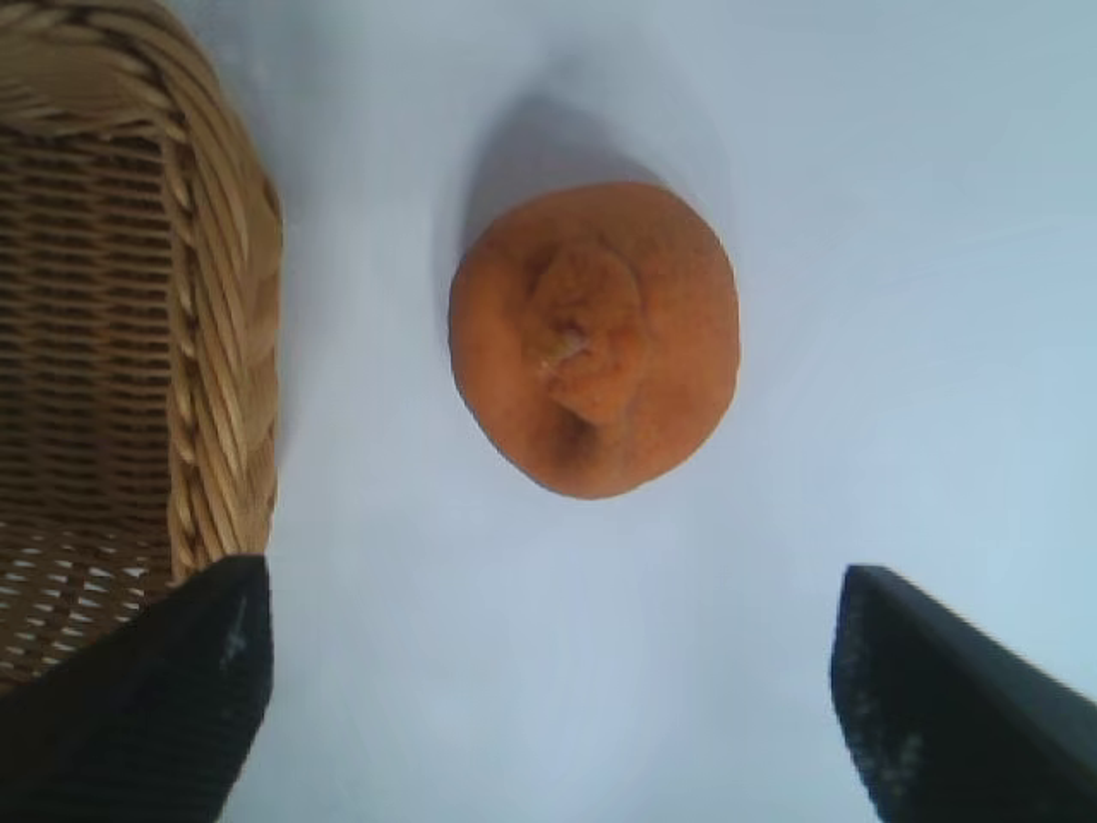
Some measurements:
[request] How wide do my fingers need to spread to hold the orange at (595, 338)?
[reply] 0.077 meters
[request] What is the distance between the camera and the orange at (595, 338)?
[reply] 0.192 meters
